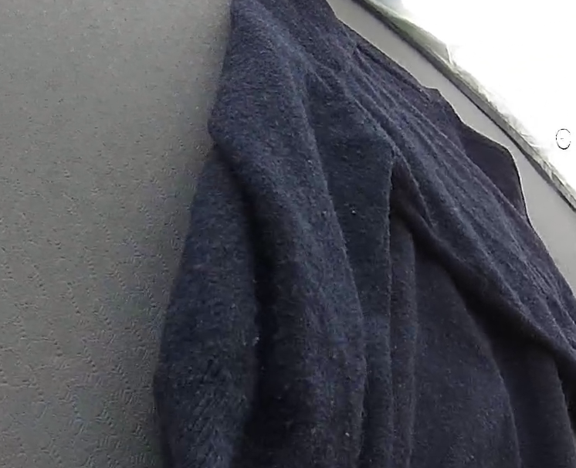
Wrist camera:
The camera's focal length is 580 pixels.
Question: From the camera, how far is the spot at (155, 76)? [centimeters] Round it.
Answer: 31 cm.

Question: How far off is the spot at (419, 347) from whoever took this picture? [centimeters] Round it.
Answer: 29 cm.

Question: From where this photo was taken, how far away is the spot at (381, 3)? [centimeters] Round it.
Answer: 63 cm.

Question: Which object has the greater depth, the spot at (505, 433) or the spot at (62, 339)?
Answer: The spot at (505, 433).

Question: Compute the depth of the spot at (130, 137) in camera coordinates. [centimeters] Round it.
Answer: 27 cm.

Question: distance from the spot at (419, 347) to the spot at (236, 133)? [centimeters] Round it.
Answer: 14 cm.

